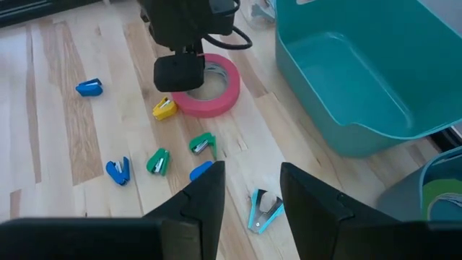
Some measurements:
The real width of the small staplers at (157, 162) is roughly 2.8 cm.
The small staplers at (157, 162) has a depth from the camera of 34.3 cm.
